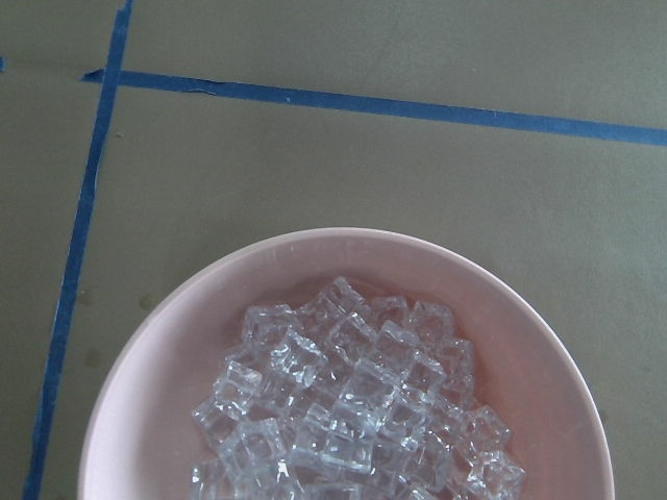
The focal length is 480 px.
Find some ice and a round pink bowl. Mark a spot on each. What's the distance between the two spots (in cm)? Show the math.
Ice: at (297, 356), depth ≈ 23.9 cm
Round pink bowl: at (144, 443), depth ≈ 22.0 cm
Offset across the image ≈ 7.7 cm
Depth offset = 23.9 − 22.0 = 1.9 cm
Straight-line distance = √(offset across the image² + depth offset²) = √(7.7² + 1.9²) = 7.9 cm
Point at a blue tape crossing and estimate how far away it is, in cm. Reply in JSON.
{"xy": [115, 59], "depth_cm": 30.8}
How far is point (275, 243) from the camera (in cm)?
19.2
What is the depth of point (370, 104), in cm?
30.2
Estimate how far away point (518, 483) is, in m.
0.23
